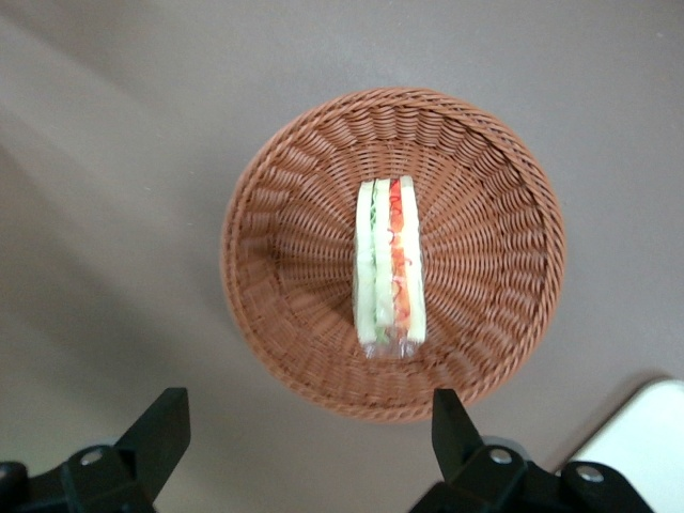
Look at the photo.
Q: Is the spot at x=653, y=438 set back farther from the camera than the surface at x=627, y=56? (yes/no)
A: Yes.
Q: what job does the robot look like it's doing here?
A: Probably placing or picking up food
Q: How far is the spot at x=653, y=438 located from the sandwich at x=392, y=266? Tell me briefly.
A: Just about 35.7 centimetres.
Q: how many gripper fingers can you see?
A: Two
Q: From the camera's viewpoint, is the sandwich at x=392, y=266 closer in than the surface at x=480, y=268? (yes/no)
A: Yes.
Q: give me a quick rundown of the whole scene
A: A round brown wicker basket sits on a plain grey surface with a wrapped sandwich inside it. Two black gripper fingers come in from the bottom edge. Part of a smooth white object is cut off at the lower right.
